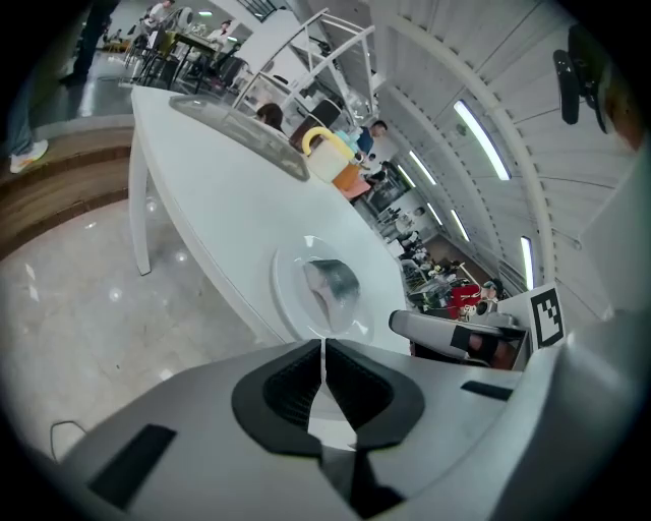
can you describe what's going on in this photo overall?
a fisheye view from a gripper looks over a white table in a big indoor room with a curved ceiling and strip lights. a white plate with something grey and pinkish on it sits in front of the black jaws. there are people, chairs and equipment in the background.

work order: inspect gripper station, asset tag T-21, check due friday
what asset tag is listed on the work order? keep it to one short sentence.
the asset tag is T-21.

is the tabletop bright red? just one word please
no

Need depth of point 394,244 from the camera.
2.484 m

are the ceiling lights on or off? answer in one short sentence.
the ceiling lights are on.

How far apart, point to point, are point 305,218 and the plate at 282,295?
0.152 m

